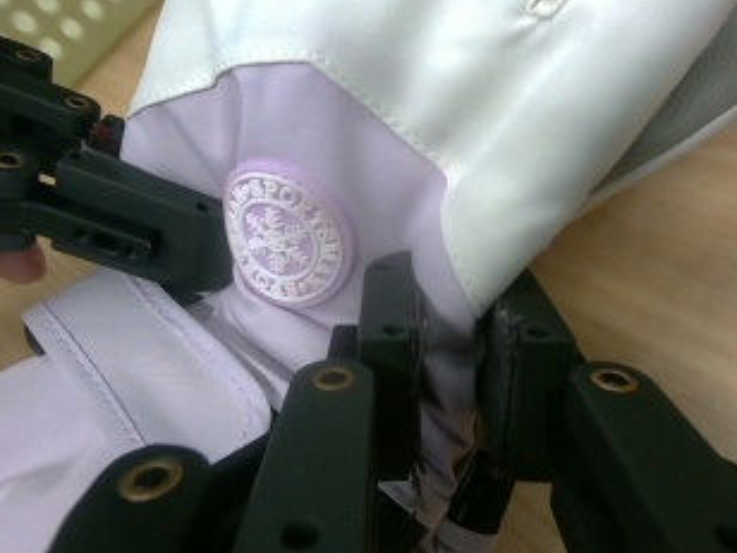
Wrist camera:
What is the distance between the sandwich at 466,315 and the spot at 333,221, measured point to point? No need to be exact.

I'd need a view that shows the sandwich, and this one doesn't.

which of the spot at 721,233 and the round embossed snowflake badge at 285,235 does the camera see from farther away

the spot at 721,233

Can you measure the spot at 116,147 to the spot at 647,228? No need to be exact.

15 cm

How far is the spot at 309,410 from where the picture was taken? No need to be exact.

6 cm

